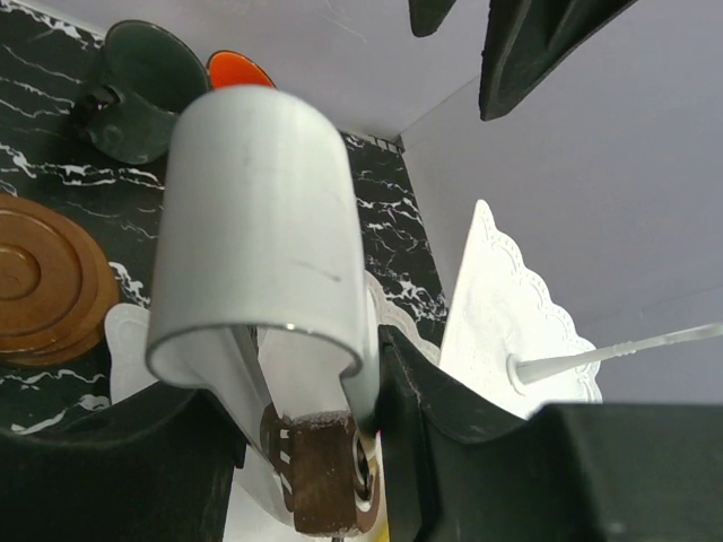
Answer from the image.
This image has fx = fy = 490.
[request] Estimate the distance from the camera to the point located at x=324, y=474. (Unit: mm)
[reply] 114
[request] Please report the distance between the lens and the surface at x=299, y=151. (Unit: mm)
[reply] 93
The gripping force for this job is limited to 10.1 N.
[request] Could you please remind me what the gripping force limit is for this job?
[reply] 10.1 N
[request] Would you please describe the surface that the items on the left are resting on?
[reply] A black marble-patterned surface with white veins.
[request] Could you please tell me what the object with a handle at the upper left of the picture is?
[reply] It is a dark green mug.
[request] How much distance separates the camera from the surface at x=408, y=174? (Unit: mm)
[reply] 818
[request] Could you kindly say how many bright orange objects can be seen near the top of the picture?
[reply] There is one bright orange object.
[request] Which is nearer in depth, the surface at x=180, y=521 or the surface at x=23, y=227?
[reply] surface at x=180, y=521
